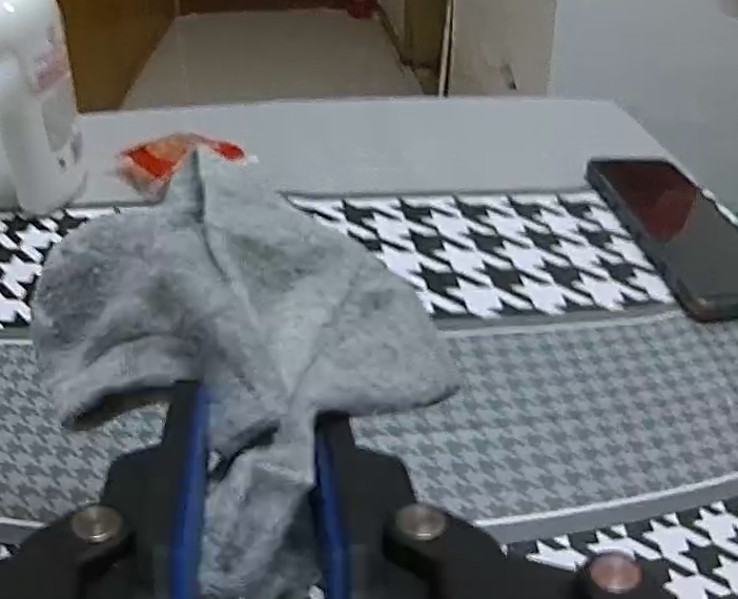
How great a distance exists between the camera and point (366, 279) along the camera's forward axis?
13.8cm

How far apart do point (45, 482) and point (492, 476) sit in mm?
175

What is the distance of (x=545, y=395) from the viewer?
27.9 cm

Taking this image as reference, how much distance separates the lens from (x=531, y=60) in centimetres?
139.0

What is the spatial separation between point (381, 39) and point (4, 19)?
3.080m

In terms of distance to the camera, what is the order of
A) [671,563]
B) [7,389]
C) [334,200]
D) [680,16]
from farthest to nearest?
1. [680,16]
2. [334,200]
3. [7,389]
4. [671,563]

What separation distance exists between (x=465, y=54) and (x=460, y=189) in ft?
5.403

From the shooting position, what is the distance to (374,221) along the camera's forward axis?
0.381m

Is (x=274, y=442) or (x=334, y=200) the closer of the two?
(x=274, y=442)

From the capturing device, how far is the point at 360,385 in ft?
0.390

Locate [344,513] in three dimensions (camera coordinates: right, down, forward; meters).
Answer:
(-0.003, 0.030, 0.087)

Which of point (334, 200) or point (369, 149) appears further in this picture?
point (369, 149)

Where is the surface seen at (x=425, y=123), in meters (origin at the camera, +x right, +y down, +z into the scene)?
(0.047, -0.137, 0.495)

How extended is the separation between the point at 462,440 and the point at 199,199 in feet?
0.533

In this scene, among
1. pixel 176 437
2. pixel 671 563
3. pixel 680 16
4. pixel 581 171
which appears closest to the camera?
pixel 176 437

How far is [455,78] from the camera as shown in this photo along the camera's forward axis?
6.705 feet

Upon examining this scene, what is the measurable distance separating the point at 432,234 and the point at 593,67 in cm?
112.4

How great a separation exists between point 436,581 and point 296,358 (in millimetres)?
54

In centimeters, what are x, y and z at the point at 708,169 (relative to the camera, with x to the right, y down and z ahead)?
(88.8, -30.4, 147.7)

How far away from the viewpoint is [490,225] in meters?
0.384

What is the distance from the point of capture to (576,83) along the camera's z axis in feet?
4.294

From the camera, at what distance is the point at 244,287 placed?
124 millimetres

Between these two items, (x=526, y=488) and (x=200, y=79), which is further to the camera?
(x=200, y=79)
